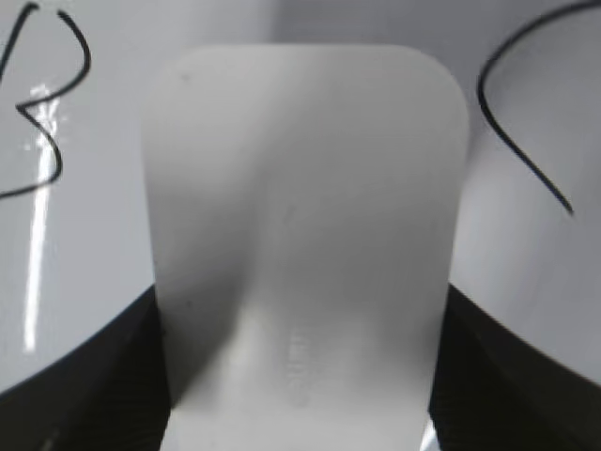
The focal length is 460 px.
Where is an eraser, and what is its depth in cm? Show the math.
Position in the image: (301, 206)
Endpoints: (152, 247), (451, 247)
Span in the image = 451 - 152 = 299 px
Actual span ≈ 6.1 cm
Distance from the camera = focal length × actual span / span in the image = 460 × 6.1 / 299 = 9.4 cm
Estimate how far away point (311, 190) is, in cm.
8.9
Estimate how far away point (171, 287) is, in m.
0.095
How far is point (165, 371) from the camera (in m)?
0.101
